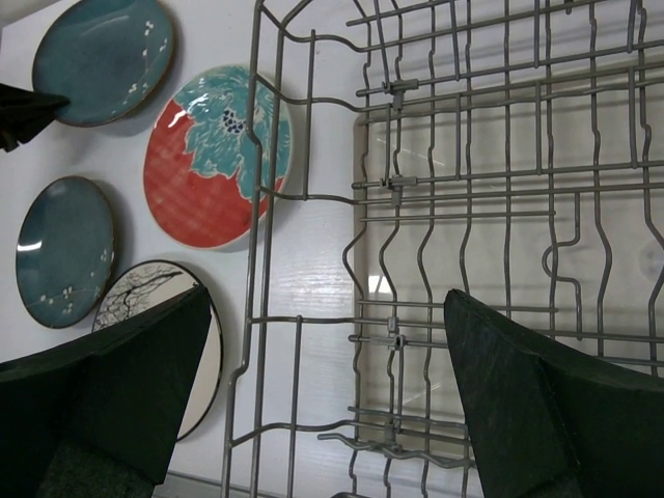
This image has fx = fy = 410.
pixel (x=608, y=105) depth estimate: 286 mm.
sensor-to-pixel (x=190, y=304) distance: 131 mm.
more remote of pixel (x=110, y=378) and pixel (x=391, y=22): Pixel (x=391, y=22).
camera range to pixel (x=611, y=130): 284 mm.
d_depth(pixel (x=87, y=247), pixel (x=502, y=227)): 252 mm.
